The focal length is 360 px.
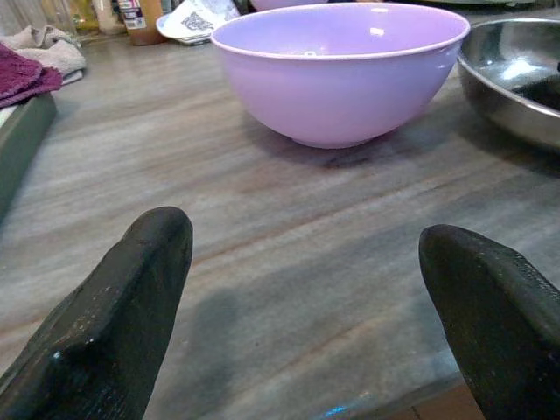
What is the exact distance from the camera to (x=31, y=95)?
258 millimetres

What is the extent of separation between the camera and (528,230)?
0.147 metres

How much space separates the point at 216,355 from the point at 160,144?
0.528ft

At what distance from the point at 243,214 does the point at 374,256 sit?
63 mm

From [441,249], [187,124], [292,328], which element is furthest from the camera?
[187,124]

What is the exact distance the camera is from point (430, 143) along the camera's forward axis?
0.682 feet

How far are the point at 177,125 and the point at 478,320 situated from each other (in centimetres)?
23.1

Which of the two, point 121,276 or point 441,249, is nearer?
point 121,276

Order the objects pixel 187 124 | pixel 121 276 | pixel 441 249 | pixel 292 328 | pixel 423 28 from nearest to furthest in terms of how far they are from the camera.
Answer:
pixel 121 276, pixel 441 249, pixel 292 328, pixel 423 28, pixel 187 124

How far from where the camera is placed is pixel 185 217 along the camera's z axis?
0.314 ft

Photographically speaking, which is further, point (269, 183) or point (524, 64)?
point (524, 64)

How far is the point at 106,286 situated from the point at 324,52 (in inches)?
9.51

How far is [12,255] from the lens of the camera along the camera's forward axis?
15.4 cm

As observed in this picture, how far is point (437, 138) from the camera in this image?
8.34 inches

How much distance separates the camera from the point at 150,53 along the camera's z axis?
42.7cm

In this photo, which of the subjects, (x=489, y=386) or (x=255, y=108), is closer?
(x=489, y=386)

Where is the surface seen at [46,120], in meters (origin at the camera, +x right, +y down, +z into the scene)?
(-0.181, -0.068, 0.265)

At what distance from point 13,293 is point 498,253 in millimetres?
166

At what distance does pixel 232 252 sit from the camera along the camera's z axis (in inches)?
5.82

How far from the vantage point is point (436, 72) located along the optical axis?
16.0cm

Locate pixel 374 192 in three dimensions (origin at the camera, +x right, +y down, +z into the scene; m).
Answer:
(0.045, -0.009, 0.175)

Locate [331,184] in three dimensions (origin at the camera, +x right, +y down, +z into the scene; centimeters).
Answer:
(2.5, -1.3, 18.3)

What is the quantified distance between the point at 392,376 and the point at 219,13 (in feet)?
1.729
